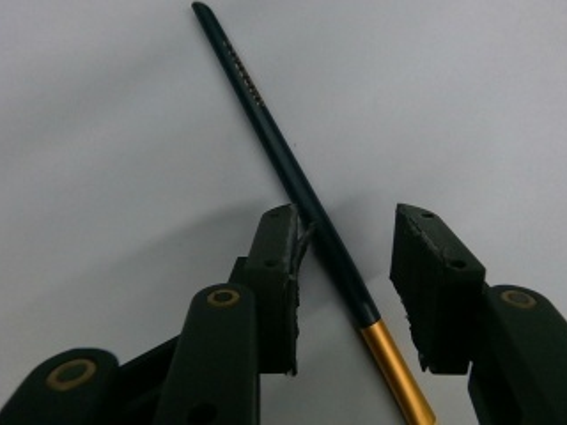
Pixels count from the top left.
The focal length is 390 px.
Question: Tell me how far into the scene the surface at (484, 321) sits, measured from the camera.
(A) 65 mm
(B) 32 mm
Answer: A

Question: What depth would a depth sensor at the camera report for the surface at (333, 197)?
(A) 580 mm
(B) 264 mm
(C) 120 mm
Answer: C

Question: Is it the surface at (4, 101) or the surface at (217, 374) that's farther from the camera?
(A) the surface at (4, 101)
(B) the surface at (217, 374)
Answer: A

